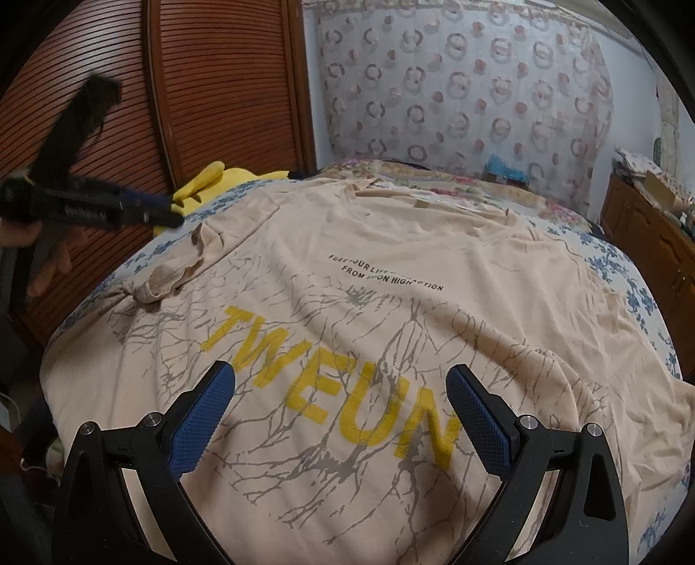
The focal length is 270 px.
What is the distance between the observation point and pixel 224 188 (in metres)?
0.721

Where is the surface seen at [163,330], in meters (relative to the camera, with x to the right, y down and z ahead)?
(-0.137, 0.033, 0.173)

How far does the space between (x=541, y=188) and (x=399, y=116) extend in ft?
3.910

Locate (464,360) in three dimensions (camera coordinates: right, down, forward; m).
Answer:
(0.073, 0.043, 0.142)

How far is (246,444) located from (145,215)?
7.00 inches

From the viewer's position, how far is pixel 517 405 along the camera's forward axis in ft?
0.370

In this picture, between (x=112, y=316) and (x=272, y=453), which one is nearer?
(x=272, y=453)

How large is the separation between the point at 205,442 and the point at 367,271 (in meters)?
0.173

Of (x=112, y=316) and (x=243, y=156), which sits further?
(x=243, y=156)

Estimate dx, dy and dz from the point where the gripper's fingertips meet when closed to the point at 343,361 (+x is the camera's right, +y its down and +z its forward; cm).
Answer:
(0.1, 0.7, 2.6)

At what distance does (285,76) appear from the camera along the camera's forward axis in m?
0.950

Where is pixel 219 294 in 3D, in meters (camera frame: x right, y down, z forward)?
(-0.101, 0.006, 0.209)

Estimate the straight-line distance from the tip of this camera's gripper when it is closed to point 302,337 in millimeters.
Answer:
49

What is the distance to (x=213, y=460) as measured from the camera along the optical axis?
0.107m

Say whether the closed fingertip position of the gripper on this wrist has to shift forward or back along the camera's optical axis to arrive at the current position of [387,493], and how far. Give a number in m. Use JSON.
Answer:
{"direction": "back", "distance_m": 0.035}

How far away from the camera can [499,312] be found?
16.2 centimetres

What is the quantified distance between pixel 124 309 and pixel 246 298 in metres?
0.135

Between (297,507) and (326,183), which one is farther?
(326,183)

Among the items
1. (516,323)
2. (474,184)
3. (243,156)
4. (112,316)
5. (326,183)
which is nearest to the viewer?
(516,323)

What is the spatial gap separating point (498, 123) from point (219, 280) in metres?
2.028

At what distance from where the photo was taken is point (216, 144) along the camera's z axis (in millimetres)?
805

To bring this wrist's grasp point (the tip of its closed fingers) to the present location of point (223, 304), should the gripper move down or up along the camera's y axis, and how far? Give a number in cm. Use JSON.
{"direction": "up", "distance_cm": 2.3}

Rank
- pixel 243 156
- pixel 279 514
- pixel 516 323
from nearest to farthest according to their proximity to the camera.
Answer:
pixel 279 514 < pixel 516 323 < pixel 243 156

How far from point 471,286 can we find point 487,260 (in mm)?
42

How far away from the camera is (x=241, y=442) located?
117 millimetres

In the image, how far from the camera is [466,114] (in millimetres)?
1450

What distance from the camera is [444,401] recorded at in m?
0.126
